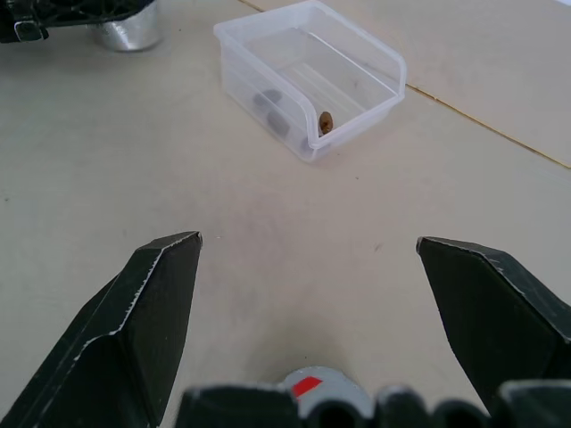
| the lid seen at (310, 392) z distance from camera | 146 mm |
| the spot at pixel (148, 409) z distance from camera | 65 mm |
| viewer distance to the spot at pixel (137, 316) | 61 mm |
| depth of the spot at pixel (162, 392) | 70 mm |
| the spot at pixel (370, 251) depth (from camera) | 202 mm |
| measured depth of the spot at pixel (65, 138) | 207 mm |
